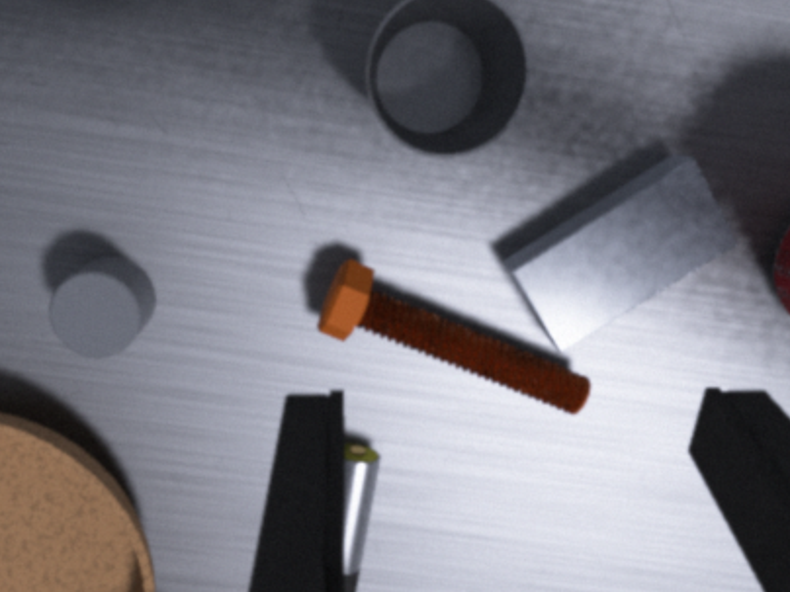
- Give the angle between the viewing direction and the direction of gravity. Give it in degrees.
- 14 deg
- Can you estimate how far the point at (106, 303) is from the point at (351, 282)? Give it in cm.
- 8 cm
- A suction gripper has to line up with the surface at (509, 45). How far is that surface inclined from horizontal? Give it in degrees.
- 85 deg
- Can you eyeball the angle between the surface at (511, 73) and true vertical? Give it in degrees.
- 5 deg
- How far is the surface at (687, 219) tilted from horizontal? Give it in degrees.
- 0 deg
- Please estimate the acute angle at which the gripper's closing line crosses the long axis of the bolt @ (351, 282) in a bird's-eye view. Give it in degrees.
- 24 deg
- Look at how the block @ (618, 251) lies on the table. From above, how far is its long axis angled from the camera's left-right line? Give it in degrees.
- 32 deg
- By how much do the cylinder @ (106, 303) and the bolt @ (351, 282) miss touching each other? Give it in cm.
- 6 cm
